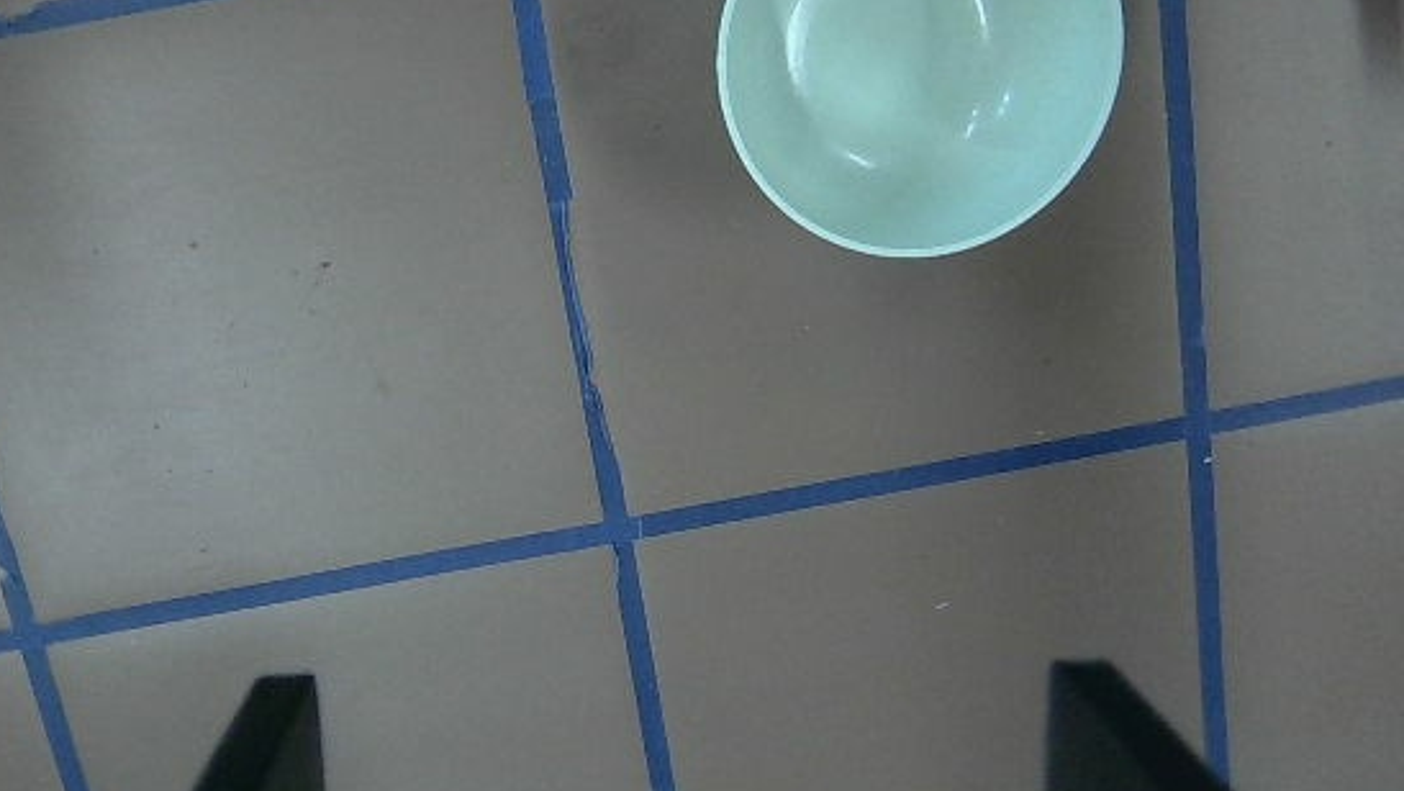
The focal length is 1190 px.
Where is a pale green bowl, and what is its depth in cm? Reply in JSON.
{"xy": [922, 26], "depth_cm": 44.4}
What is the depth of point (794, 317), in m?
0.472
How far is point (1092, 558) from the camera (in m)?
0.499
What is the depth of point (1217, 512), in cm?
49.6
